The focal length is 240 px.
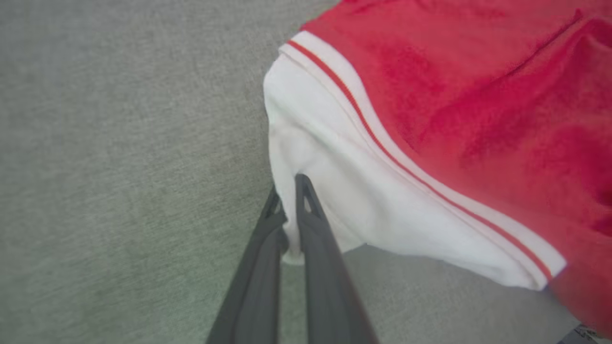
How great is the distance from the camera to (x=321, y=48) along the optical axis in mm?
114

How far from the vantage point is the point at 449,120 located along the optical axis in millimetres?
128

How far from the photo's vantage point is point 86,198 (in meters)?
0.104

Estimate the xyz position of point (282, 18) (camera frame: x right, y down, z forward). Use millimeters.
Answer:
(-13, -84, 132)

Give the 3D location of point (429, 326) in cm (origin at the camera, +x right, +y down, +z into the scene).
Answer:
(7.0, 9.1, 12.6)

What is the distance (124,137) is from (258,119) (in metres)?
0.065

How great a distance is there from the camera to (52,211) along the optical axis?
102 millimetres

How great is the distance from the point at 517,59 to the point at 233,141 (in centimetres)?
17.3

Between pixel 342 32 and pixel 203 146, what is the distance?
0.092m

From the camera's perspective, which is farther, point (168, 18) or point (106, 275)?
point (168, 18)

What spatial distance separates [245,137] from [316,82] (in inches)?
1.73

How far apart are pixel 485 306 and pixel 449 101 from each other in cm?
12.4

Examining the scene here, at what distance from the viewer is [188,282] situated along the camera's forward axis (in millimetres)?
107

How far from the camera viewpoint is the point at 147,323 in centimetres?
10.3

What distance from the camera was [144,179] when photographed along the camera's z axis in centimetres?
10.9

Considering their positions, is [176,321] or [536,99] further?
[536,99]

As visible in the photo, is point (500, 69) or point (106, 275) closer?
point (106, 275)

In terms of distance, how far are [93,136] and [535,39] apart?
257 mm

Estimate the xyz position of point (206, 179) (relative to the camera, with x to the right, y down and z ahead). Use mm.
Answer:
(-47, 7, 112)

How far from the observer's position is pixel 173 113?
0.115 meters

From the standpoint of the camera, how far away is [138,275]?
0.341ft
